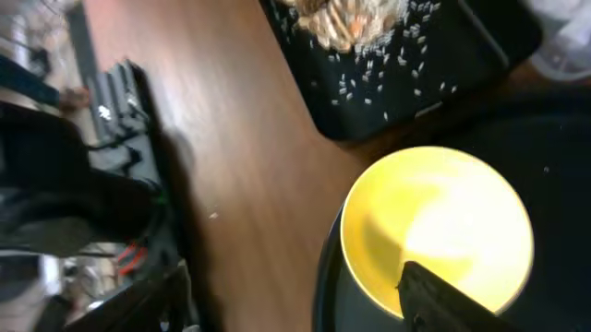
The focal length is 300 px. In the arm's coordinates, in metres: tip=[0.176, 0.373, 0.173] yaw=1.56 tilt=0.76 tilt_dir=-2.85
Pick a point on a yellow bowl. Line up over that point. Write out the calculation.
Yellow bowl: at (434, 217)
Spot straight below the gripper: (343, 263)
Error right in the image ≈ 0.071 m
Error up in the image ≈ 0.035 m
Image right, in the arm's axes = (cos(yaw), sin(yaw)) = (cos(1.56), sin(1.56)) = (0.011, 1.000)
Image up, in the arm's axes = (-sin(yaw), cos(yaw)) = (-1.000, 0.011)
Move = error right * image right + error up * image up = 0.071 * (0.011, 1.000) + 0.035 * (-1.000, 0.011) = (-0.034, 0.071) m
New position = tip + move = (0.176, 0.373) + (-0.034, 0.071) = (0.142, 0.444) m
Length of the move = sqrt((-0.034)^2 + 0.071^2) = 0.079 m
Lined up before the move (within 0.02 m)? 0.079 >= 0.02, so no
